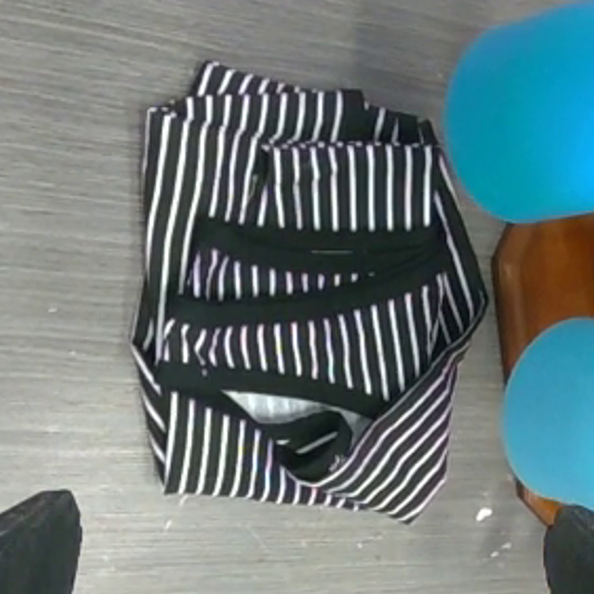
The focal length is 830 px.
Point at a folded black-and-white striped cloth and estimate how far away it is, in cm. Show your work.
Position in the image: (291, 350)
Opposite edges: (281, 505), (329, 88)
Size in pixels = √((329 - 281)² + (505 - 88)²) = 420 px
Real size ≈ 21.3 cm
Depth = focal length · real size / size in pixels = 830 · 21.3 / 420 = 42.1 cm
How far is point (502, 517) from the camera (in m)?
0.51
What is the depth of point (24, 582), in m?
0.12
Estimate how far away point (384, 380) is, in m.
0.44
